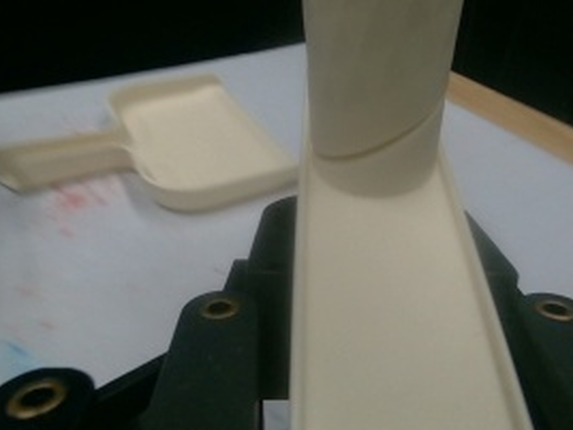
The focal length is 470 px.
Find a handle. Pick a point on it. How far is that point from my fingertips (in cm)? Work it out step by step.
Where the fingertips would meet: at (361, 249), depth ~ 11.2 cm
Handle: at (37, 163), depth ~ 29.0 cm
Ahead = object depth - fingertip depth = 29.0 - 11.2 = 17.8 cm
Right of the fingertips ~ -18.9 cm
Down from the fingertips ~ -4.3 cm
Total distance = sqrt(ahead**2 + right**2 + down**2) = sqrt(17.8**2 + (-18.9)**2 + (-4.3)**2) = 26.3 cm
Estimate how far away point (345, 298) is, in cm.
7.7
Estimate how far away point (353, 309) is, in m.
0.075
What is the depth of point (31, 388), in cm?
6.1
